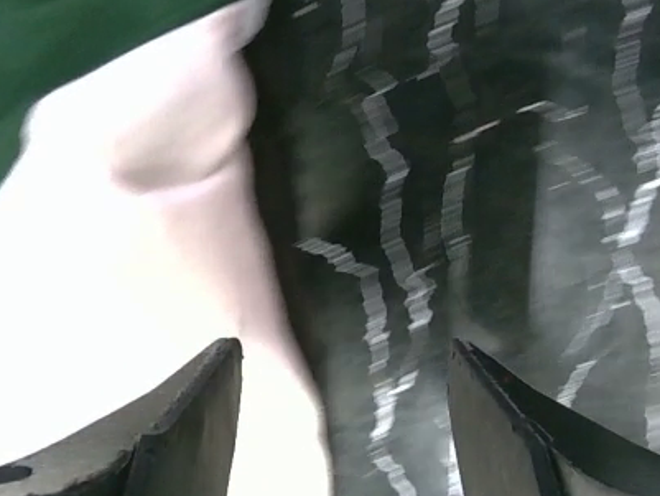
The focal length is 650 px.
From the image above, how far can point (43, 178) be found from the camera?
157mm

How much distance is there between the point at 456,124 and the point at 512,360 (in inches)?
2.67

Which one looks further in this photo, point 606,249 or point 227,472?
point 606,249

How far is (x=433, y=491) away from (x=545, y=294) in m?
0.07

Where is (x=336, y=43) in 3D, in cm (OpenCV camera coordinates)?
(0.2, -5.3, 16.8)

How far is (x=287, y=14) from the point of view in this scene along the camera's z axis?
0.17 meters

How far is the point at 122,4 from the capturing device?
152 millimetres

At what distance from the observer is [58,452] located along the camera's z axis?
84 mm

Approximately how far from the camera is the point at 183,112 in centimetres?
15.4

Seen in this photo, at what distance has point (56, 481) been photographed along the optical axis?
0.231ft

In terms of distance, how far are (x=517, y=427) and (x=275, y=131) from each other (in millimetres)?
110

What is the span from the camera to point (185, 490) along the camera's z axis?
0.10 metres

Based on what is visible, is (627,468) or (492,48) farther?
(492,48)

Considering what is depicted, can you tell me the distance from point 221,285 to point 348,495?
0.08m

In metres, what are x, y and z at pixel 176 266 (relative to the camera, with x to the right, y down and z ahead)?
(-0.039, 0.005, 0.164)

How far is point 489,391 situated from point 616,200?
85 mm

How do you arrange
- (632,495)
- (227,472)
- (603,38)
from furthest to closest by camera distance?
(603,38), (227,472), (632,495)

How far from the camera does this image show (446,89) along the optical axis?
167mm

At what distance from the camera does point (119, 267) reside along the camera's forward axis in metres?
0.16

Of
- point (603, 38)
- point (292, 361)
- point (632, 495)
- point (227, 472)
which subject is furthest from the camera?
point (292, 361)

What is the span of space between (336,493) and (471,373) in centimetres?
9.7

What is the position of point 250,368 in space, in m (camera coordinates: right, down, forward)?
(-0.021, 0.033, 0.174)

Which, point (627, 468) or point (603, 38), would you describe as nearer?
point (627, 468)
